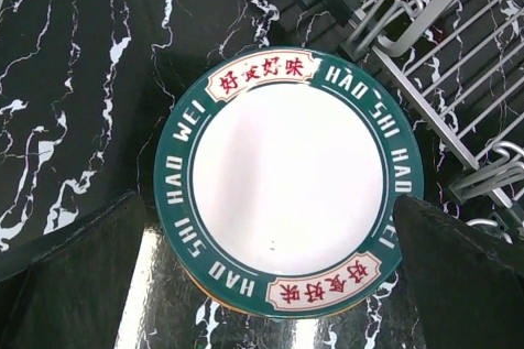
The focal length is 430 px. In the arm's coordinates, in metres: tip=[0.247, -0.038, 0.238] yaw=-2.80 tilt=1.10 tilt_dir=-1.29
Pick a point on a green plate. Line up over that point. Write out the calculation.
Green plate: pixel (287, 153)
Spot straight below the gripper: (246, 230)
Gap right in the picture ≈ 0.031 m
Gap up in the picture ≈ 0.059 m
Picture right, in the arm's axes = (cos(yaw), sin(yaw)) = (cos(-2.80), sin(-2.80)) = (-0.942, -0.335)
Picture up, in the arm's axes = (-sin(yaw), cos(yaw)) = (0.335, -0.942)
Move = gap right × picture right + gap up × picture up = 0.031 × (-0.942, -0.335) + 0.059 × (0.335, -0.942) = (-0.009, -0.066) m
Goal = tip + move = (0.247, -0.038) + (-0.009, -0.066) = (0.238, -0.104) m
Distance to move = √((-0.009)² + (-0.066)²) = 0.067 m
Lined up already (within 0.02 m)? 0.067 ≥ 0.02, so no
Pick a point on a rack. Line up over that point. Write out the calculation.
Rack: pixel (486, 40)
Spot straight below the gripper: (246, 230)
Gap right in the picture ≈ 0.243 m
Gap up in the picture ≈ 0.199 m
Picture right, in the arm's axes = (cos(yaw), sin(yaw)) = (cos(-2.80), sin(-2.80)) = (-0.942, -0.335)
Picture up, in the arm's axes = (-sin(yaw), cos(yaw)) = (0.335, -0.942)
Move = gap right × picture right + gap up × picture up = 0.243 × (-0.942, -0.335) + 0.199 × (0.335, -0.942) = (-0.162, -0.269) m
Goal = tip + move = (0.247, -0.038) + (-0.162, -0.269) = (0.085, -0.307) m
Distance to move = √((-0.162)² + (-0.269)²) = 0.314 m
Lined up already (within 0.02 m)? 0.314 ≥ 0.02, so no
